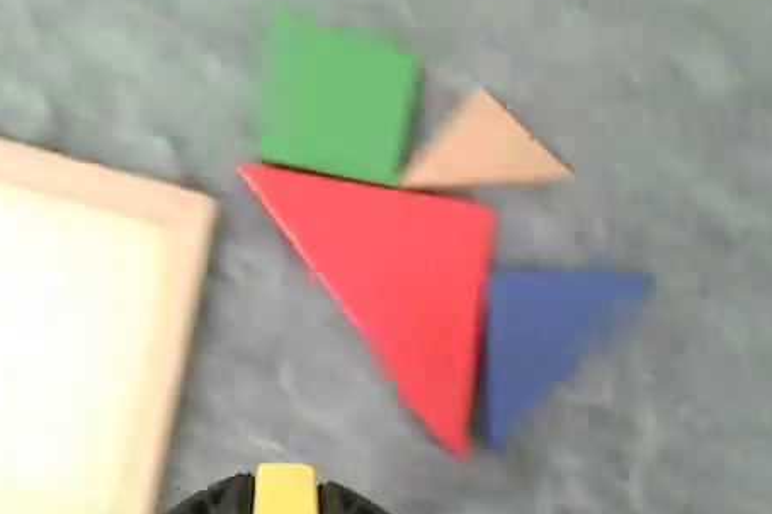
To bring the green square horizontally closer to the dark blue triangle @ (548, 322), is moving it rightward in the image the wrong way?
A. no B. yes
A

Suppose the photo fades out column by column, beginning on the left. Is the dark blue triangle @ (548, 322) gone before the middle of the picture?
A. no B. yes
A

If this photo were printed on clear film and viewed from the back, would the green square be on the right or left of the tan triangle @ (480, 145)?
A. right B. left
A

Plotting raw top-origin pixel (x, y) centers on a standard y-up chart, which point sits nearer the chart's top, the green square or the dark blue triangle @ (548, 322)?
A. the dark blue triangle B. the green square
A

